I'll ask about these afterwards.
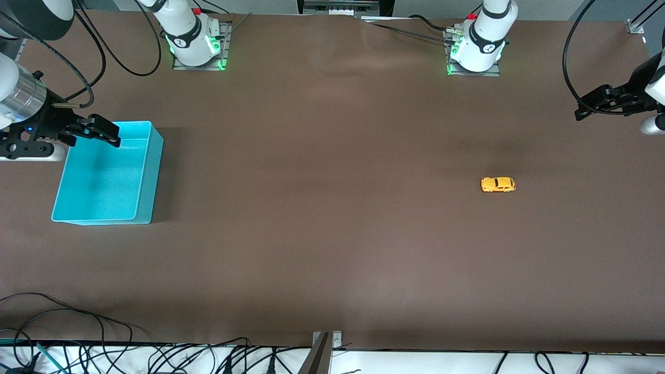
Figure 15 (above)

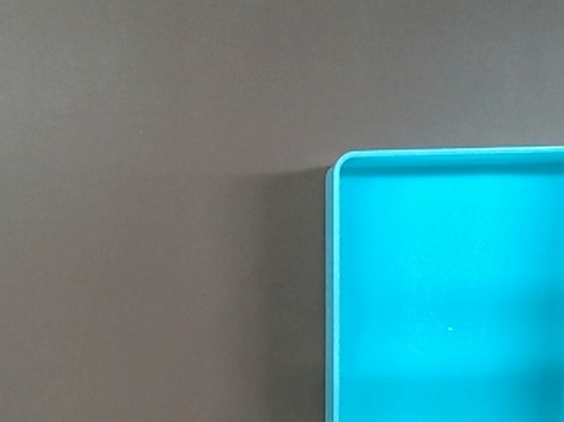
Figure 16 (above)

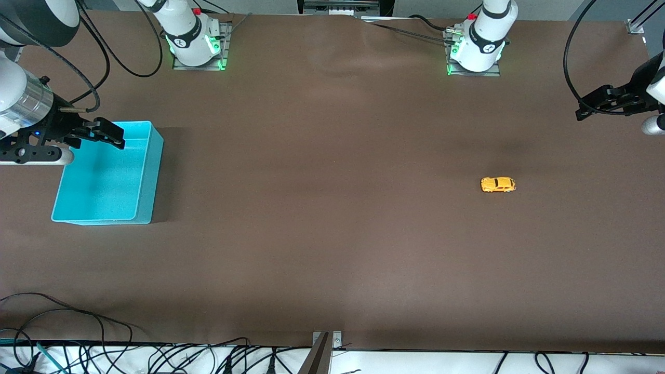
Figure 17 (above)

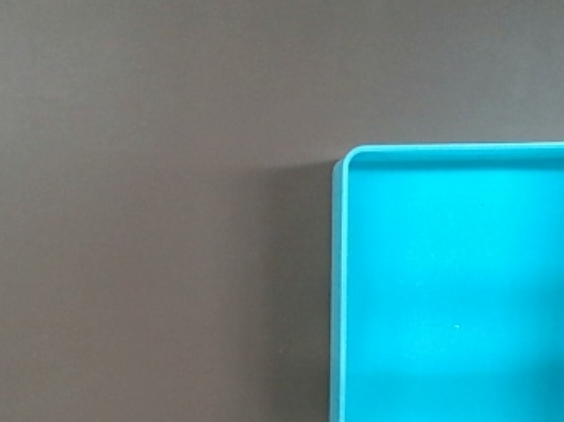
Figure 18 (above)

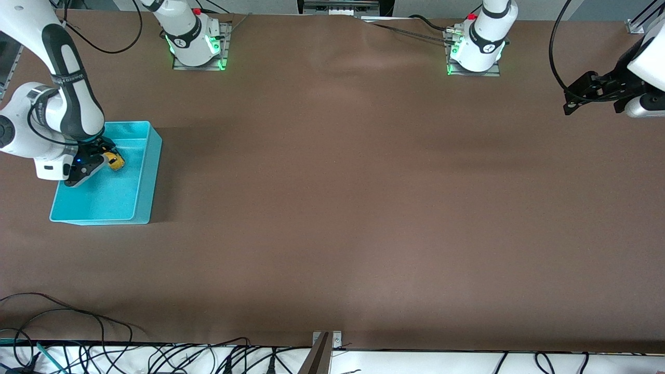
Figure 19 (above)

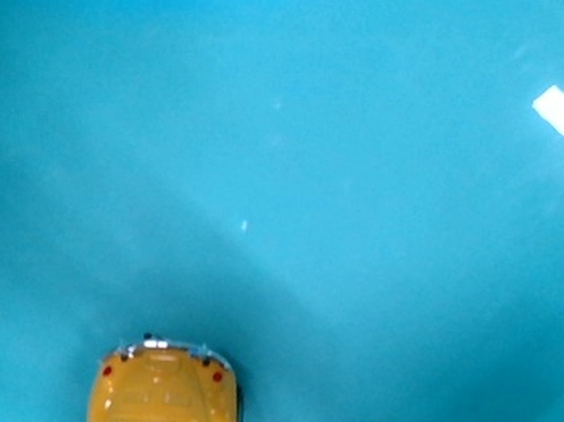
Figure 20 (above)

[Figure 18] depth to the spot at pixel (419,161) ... 53.8 centimeters.
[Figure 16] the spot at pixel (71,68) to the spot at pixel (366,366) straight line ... 36.1 centimeters.
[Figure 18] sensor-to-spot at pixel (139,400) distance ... 53.3 centimeters.
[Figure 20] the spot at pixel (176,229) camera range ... 18.2 centimeters.
